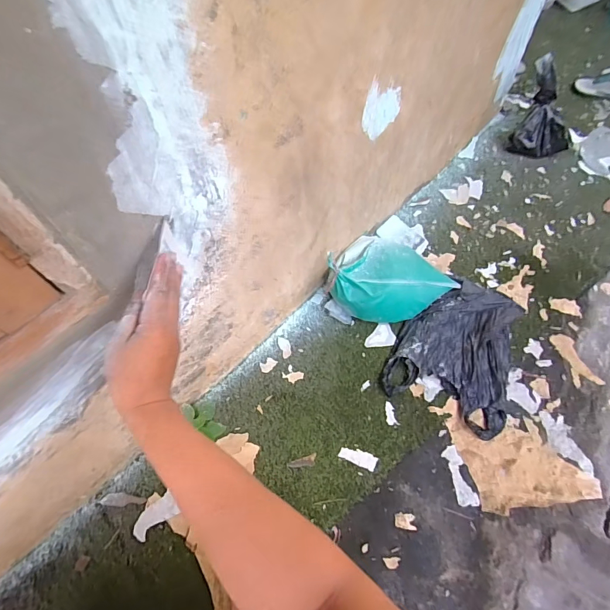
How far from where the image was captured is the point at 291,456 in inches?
29.48

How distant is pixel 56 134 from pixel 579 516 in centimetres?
96.2

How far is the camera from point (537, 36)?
1.679m

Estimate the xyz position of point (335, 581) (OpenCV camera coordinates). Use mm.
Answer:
(24, 218, 302)

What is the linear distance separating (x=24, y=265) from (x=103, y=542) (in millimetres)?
570

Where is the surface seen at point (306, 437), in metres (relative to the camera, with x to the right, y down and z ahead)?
(0.003, 0.265, 0.768)

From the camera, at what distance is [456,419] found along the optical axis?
2.624 feet

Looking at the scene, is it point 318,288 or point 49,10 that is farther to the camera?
point 318,288

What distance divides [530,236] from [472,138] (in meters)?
0.387

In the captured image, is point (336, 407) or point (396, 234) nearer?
point (336, 407)

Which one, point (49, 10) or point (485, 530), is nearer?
point (49, 10)

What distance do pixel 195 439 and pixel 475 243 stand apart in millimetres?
907

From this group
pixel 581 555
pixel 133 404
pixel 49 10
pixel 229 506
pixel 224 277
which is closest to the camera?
pixel 49 10

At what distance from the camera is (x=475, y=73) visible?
925 mm

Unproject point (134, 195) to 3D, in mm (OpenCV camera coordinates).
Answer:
(-175, -112, 393)

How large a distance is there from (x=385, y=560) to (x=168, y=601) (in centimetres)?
37.9

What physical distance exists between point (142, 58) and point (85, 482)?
66.1 centimetres

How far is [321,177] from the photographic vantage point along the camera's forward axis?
64.9 centimetres

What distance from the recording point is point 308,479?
72.6 cm

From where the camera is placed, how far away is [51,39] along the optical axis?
0.272m

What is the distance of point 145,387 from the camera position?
0.391m

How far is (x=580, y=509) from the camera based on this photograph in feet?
2.322

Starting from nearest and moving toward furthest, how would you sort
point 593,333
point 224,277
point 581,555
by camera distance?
point 224,277 < point 581,555 < point 593,333
